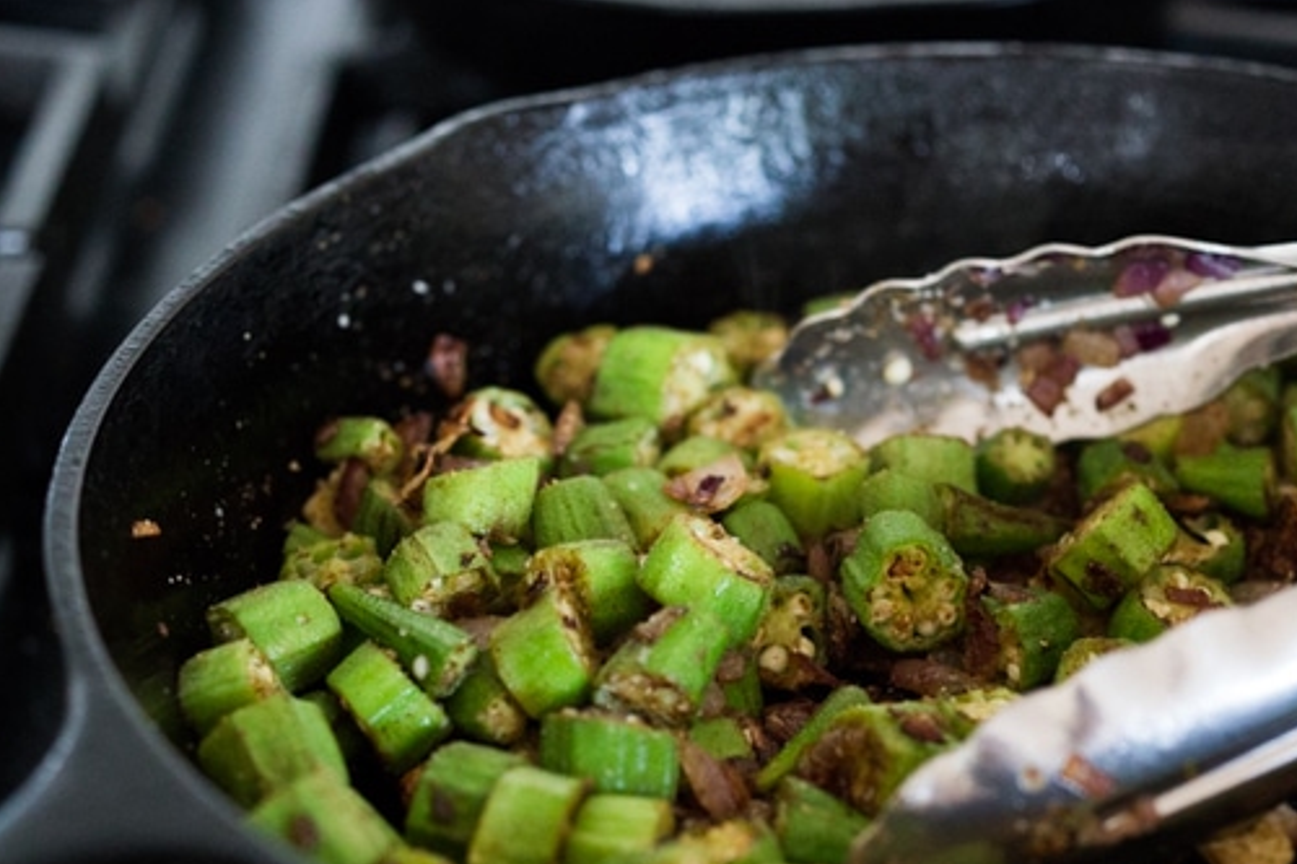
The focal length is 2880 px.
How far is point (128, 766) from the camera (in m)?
0.336
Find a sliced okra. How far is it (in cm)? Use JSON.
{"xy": [284, 629], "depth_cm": 41.8}
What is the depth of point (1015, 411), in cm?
46.7
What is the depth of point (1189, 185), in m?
0.485
